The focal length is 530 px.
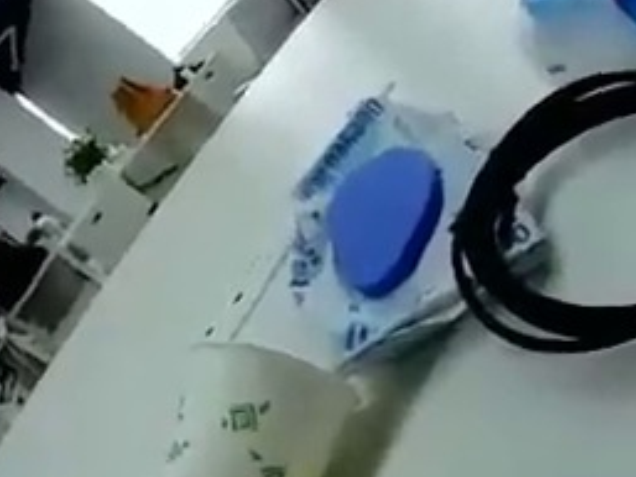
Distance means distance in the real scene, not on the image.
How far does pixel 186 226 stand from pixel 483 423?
1.842 ft

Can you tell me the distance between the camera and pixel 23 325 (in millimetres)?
2768

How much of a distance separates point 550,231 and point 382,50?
39.1cm

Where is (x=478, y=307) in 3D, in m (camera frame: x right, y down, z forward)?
(0.059, 0.024, 0.186)

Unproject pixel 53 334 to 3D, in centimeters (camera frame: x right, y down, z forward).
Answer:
(-155.8, 55.5, 279.8)

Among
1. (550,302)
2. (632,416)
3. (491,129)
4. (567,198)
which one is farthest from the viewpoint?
(491,129)

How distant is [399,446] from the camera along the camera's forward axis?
191mm

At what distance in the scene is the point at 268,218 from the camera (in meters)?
0.46

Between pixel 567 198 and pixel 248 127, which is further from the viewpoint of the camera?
pixel 248 127

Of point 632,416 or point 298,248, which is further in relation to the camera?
point 298,248

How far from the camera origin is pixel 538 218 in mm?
214

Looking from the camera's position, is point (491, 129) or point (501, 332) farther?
point (491, 129)

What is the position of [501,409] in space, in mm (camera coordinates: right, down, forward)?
(66, 57, 170)

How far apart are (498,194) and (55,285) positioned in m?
3.07

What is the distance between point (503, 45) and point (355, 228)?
178mm

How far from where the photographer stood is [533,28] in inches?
9.52

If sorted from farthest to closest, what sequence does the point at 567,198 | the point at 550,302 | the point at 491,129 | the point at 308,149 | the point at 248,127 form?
1. the point at 248,127
2. the point at 308,149
3. the point at 491,129
4. the point at 567,198
5. the point at 550,302

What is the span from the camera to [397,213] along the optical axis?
275 mm

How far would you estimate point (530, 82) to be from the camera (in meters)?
0.29

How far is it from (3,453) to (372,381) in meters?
0.79

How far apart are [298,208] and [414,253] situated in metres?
0.15

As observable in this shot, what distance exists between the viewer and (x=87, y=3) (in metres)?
4.16

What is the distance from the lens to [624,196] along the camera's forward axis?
184 mm
